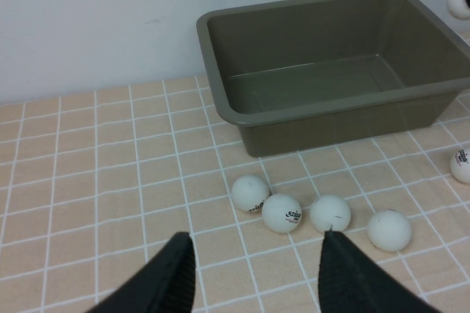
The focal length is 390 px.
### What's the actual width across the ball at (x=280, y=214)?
3.9 cm

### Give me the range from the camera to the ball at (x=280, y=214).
37.7 cm

